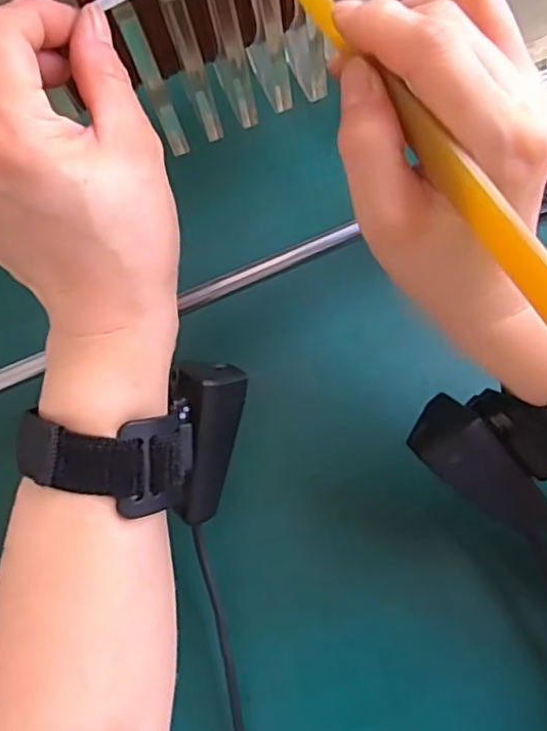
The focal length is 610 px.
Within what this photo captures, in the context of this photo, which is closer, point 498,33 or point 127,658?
point 498,33

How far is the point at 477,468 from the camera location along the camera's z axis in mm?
255

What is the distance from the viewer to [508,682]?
31.7 cm

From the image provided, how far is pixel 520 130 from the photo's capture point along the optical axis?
0.165m

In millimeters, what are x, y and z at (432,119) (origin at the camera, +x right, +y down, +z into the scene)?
(47, -73, 174)

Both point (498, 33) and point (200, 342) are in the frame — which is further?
point (200, 342)

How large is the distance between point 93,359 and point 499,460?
6.54 inches

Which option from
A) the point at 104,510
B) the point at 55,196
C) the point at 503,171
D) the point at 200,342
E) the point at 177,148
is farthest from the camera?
the point at 200,342

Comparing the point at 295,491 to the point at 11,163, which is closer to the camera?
the point at 11,163

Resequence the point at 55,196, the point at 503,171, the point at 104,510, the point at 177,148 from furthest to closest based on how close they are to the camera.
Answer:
the point at 177,148 > the point at 104,510 > the point at 55,196 > the point at 503,171

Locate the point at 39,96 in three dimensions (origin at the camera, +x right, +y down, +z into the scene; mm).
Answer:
(-72, -84, 186)

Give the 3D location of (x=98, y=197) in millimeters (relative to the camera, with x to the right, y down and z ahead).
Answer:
(-56, -55, 196)

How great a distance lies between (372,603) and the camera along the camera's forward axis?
0.334m

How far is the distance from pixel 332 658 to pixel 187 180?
26.0 cm

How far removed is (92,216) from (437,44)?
0.117 m

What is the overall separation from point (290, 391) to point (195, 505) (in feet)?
0.298

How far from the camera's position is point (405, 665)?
0.325 m

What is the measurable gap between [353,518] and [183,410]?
12.8cm

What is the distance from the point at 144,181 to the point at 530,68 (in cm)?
13.3

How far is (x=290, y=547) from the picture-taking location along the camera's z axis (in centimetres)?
34.3

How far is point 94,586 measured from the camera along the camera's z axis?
227 mm

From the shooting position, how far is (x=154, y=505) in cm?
23.6

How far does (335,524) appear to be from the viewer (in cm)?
34.4
